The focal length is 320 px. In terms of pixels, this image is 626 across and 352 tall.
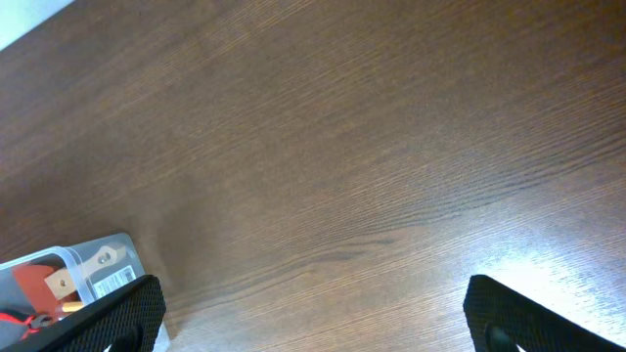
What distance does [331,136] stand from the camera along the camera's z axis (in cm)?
35.4

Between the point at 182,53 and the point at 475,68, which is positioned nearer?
the point at 475,68

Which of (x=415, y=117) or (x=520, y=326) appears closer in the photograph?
(x=520, y=326)

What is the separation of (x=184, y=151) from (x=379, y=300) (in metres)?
0.291

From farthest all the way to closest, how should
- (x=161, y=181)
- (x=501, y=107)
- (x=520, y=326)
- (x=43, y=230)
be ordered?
(x=43, y=230), (x=161, y=181), (x=501, y=107), (x=520, y=326)

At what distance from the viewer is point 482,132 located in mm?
327

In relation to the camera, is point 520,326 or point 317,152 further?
point 317,152

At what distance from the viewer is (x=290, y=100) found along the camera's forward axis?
1.175ft

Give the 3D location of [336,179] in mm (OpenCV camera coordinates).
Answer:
(30, 5, 358)

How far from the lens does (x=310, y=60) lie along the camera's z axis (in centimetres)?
35.0

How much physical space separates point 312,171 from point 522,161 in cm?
21.9

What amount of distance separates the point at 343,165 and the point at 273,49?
15.3 cm

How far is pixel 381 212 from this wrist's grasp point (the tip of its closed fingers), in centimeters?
27.0

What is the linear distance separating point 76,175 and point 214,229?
205 millimetres

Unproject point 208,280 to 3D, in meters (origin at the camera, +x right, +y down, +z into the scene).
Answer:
(-0.127, 0.132, 0.398)

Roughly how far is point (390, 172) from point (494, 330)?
273mm

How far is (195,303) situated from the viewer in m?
0.404

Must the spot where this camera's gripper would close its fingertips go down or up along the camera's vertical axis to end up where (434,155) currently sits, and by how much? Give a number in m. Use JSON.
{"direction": "up", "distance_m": 0.055}

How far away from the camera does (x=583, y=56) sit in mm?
305

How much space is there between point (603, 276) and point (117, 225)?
0.560 meters

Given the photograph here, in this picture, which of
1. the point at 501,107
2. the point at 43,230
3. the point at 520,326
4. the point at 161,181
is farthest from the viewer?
the point at 43,230

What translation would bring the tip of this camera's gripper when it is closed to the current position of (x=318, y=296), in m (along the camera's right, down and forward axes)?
(0.010, 0.110, 0.280)

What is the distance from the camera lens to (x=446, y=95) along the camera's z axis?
1.082 feet

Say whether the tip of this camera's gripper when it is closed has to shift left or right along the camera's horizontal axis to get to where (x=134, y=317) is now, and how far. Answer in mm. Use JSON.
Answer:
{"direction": "left", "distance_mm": 45}

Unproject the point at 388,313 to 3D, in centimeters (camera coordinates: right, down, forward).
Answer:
(9.0, 15.9, 36.2)

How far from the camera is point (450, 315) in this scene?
1.151ft

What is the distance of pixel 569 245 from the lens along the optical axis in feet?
1.061
